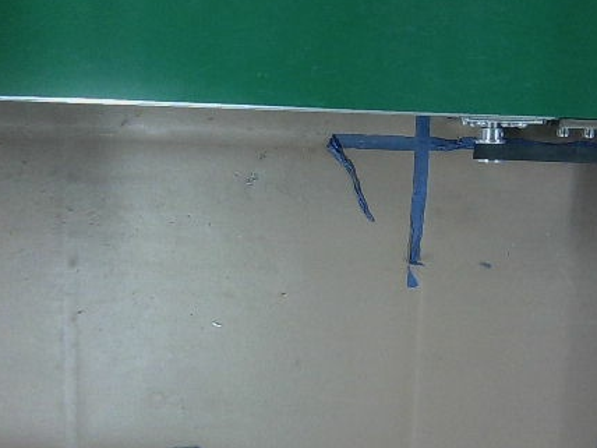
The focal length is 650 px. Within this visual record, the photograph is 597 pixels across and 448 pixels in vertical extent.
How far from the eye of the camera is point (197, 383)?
0.479 metres

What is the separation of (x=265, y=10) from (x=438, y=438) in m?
0.319

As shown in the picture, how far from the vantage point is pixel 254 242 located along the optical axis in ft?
1.521

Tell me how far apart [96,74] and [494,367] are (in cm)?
32.9

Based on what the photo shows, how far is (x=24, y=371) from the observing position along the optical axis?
0.489 m

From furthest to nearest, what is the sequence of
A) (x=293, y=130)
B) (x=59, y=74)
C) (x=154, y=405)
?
1. (x=154, y=405)
2. (x=293, y=130)
3. (x=59, y=74)

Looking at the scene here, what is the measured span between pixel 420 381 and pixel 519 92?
8.55 inches

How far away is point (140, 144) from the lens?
46.2 cm

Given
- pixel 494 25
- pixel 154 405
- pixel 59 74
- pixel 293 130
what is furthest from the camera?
pixel 154 405

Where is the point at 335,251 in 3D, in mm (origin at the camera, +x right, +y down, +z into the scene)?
(26, 20, 459)

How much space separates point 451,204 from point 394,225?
0.043 meters

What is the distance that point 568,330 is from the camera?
451mm

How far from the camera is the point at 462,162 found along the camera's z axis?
44.4 centimetres

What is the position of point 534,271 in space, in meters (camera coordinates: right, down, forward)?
(0.167, 0.034, 0.449)

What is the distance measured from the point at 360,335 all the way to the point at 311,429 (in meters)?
0.079

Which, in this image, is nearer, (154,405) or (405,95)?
(405,95)

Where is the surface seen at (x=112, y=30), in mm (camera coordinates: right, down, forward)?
(-107, -112, 386)

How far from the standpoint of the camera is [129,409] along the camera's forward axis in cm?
48.6

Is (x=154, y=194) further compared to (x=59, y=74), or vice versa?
(x=154, y=194)

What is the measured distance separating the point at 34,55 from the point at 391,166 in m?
0.233

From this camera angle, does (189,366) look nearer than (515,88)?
No

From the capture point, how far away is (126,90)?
1.272ft

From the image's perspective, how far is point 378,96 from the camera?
1.232 feet
